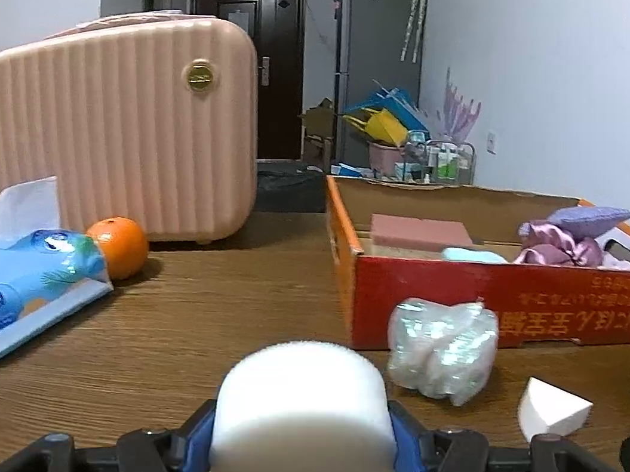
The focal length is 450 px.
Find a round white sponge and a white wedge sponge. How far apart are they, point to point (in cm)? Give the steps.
Round white sponge: at (301, 418), depth ≈ 11.6 cm
White wedge sponge: at (547, 410), depth ≈ 22.0 cm
Gap in the image plane ≈ 14.1 cm
Depth gap = 22.0 − 11.6 = 10.4 cm
Total distance = √(gap in the image plane² + depth gap²) = √(14.1² + 10.4²) = 17.5 cm
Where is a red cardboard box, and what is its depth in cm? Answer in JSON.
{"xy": [580, 305], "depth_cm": 29.2}
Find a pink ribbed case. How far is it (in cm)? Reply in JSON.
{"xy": [96, 105], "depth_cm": 37.2}
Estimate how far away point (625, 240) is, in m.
0.40
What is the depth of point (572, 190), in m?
1.18
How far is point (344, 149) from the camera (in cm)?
294.8
